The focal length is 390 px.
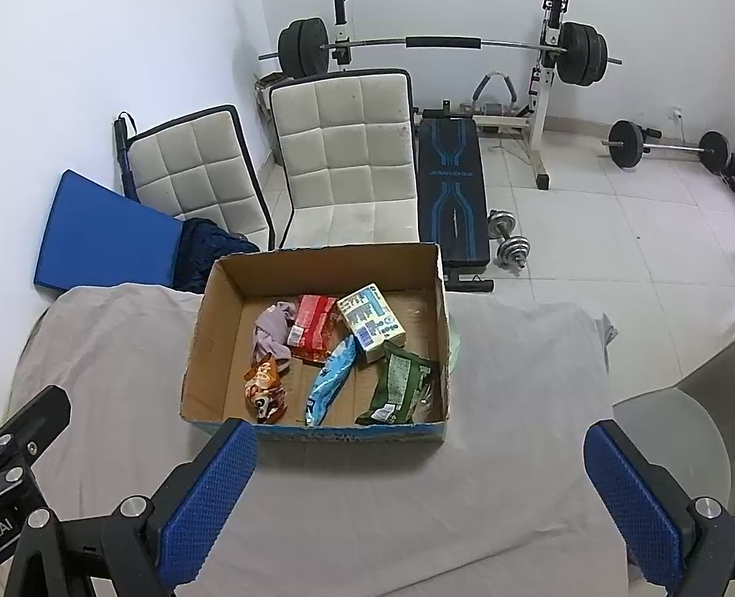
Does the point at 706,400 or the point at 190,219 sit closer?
the point at 706,400

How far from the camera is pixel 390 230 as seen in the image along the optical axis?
108.1cm

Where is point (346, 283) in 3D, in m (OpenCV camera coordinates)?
(-0.031, -0.022, 0.589)

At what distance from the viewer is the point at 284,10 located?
4.829ft

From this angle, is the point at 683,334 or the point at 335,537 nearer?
the point at 335,537

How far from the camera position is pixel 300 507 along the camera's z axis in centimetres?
44.9

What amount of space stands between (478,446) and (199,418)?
0.360 meters

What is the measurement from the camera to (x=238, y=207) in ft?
3.578

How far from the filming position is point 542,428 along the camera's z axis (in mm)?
465

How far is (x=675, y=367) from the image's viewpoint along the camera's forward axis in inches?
43.76

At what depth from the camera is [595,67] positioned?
1.212 m

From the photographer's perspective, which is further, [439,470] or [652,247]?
[652,247]

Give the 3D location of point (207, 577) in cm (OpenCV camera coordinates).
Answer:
(-23.0, 36.4, 39.7)

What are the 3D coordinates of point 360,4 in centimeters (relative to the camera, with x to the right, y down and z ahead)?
(-8.7, -134.1, 143.3)

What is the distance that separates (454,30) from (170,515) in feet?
6.458

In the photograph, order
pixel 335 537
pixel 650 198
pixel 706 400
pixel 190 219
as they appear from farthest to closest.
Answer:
pixel 650 198
pixel 190 219
pixel 706 400
pixel 335 537

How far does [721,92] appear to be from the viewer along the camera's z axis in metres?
1.354

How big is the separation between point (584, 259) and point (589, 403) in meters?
1.154

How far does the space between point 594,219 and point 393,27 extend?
1296 mm

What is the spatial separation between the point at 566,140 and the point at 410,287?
189.8 cm

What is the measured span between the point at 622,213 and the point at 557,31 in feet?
2.985

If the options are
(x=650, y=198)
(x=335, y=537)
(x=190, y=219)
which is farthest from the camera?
(x=650, y=198)

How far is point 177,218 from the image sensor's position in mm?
1087
